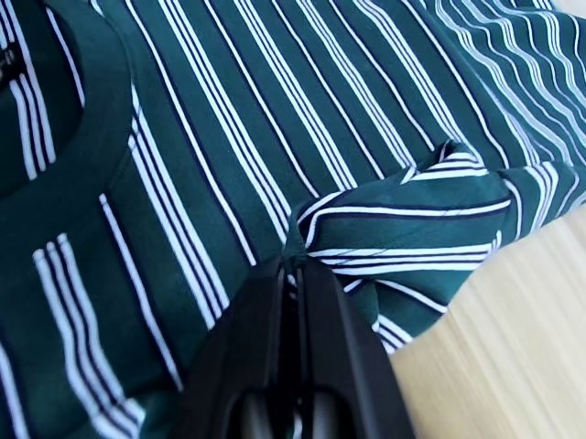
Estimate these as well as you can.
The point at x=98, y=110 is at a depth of 0.12m.
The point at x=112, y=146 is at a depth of 0.12m.
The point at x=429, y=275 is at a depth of 0.10m.
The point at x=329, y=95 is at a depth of 0.15m.
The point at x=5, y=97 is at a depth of 0.12m.
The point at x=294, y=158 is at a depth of 0.14m.
